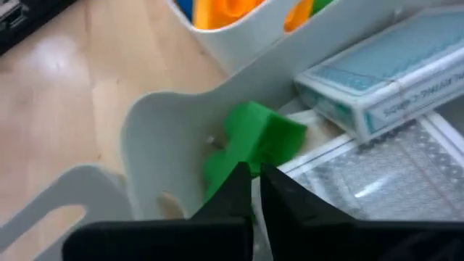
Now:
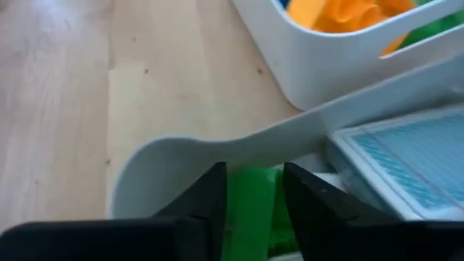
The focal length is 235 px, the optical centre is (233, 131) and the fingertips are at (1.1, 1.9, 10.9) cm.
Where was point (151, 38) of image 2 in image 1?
[118, 58]
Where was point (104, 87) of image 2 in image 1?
[89, 101]
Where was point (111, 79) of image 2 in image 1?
[94, 95]
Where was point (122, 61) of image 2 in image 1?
[100, 80]
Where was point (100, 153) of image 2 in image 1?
[93, 150]
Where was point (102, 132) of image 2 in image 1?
[92, 134]
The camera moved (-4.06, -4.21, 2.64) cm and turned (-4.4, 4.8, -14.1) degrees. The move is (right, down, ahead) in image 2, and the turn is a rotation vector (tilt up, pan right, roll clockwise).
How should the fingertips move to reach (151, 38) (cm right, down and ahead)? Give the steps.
In image 1: (118, 58)
Lens distortion: small
With the camera's turn undone = (118, 58) rotated by (4.4, -4.8, 14.1) degrees = (114, 3)
Shift in x = 114 - 151 = -37 px
Pixels from centre = 114 - 233 = -119 px
Depth = (focal length * move right - pixels from centre * move ahead) / shift = (235 * (-4.06) - (-119) * 2.64) / (-37) = (-954.1 - (-314.16)) / (-37) = -639.94 / (-37) = 17.3 cm
Right of the camera = (x - centre x) * depth / focal length = (151 - 233) * 17.3 / 235 = -6.0 cm
Down from the camera = (y - centre y) * depth / focal length = (38 - 131) * 17.3 / 235 = -6.8 cm
From the fingertips = (right, down, depth) - fingertips = (-6.0, -6.8, 17.3) - (1.1, 1.9, 10.9) = (-7.1, -8.7, 6.4) cm
If I closed now, would that point be between the fingertips? no
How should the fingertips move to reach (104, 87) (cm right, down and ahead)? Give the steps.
In image 1: (89, 101)
Lens distortion: small
With the camera's turn undone = (89, 101) rotated by (4.4, -4.8, 14.1) degrees = (73, 41)
Shift in y = 41 - 87 = -46 px
Pixels from centre = 41 - 131 = -90 px
Depth = (focal length * move down - pixels from centre * move ahead) / shift = (235 * (-4.21) - (-90) * 2.64) / (-46) = (-989.35 - (-237.6)) / (-46) = -751.75 / (-46) = 16.3 cm
Right of the camera ≈ -9.1 cm
Down from the camera ≈ -3.1 cm
From the fingertips = (right, down, depth) - fingertips = (-9.1, -3.1, 16.3) - (1.1, 1.9, 10.9) = (-10.2, -5.0, 5.4) cm
If I closed now, would that point be between the fingertips? no
